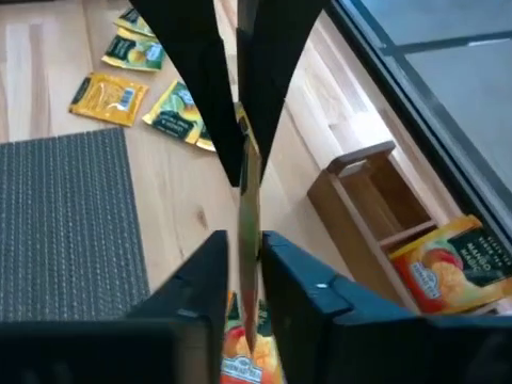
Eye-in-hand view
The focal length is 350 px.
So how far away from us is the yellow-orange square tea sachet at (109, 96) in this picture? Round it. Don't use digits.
Forty centimetres
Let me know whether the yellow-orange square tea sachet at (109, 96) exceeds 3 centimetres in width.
Yes
